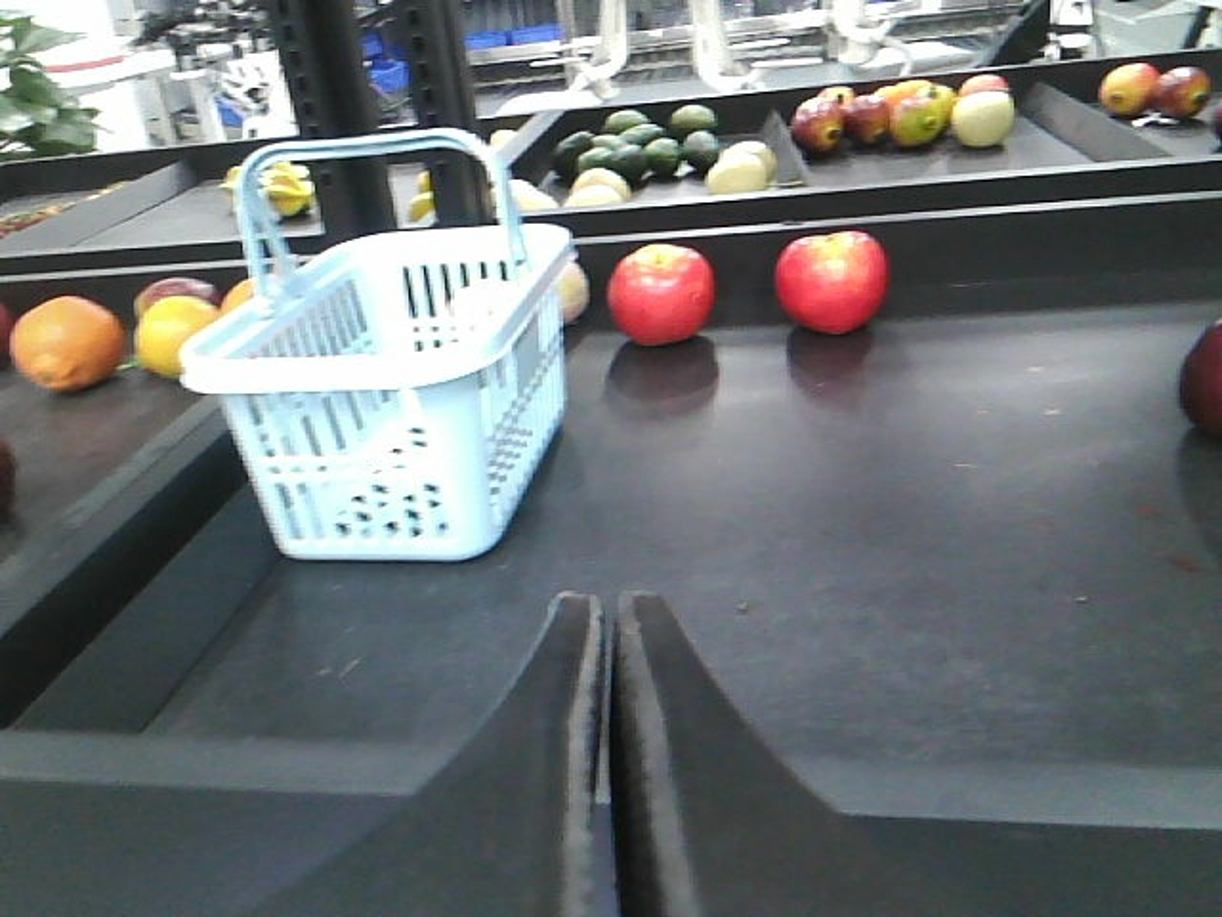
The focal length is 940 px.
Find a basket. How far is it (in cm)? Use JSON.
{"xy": [388, 373], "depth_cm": 51.2}
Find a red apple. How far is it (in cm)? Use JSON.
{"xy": [829, 276], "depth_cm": 82.8}
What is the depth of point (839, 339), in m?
0.858
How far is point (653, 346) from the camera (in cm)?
89.4
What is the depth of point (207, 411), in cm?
70.7
